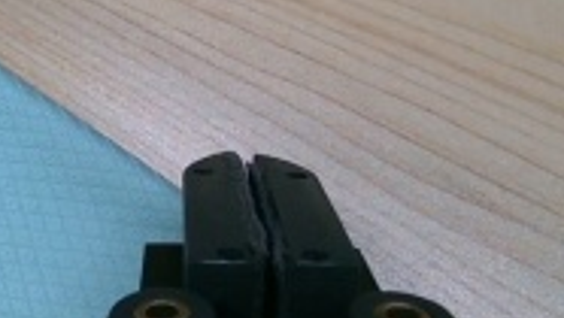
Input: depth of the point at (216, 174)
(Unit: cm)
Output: 9.1 cm.
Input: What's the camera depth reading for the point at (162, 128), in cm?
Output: 12.6 cm.
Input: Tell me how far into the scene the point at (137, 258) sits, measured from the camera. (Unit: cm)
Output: 11.0 cm.
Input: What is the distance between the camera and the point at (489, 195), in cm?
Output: 12.3 cm.
